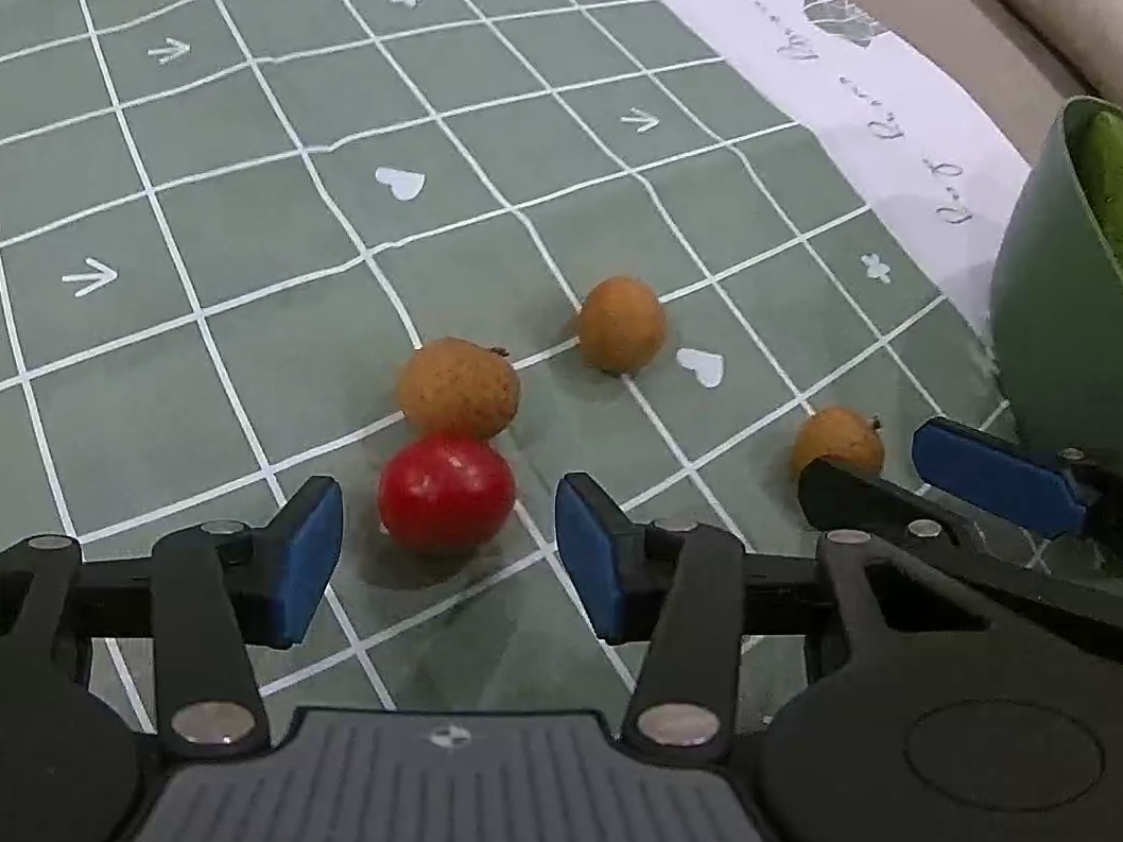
**Question:** Determine whether the green bowl at pixel x=1083, y=368 must move left or right to become horizontally centred in the image.
**Answer:** left

**Question:** which direction does the small brown round fruit at pixel x=452, y=389 need to be dragged to reach the green bowl at pixel x=1083, y=368, right or left?
**Answer:** right

**Question:** To place the red fruit at pixel x=446, y=494 at the green bowl at pixel x=1083, y=368, which direction across the image would it travel, left or right?
**Answer:** right

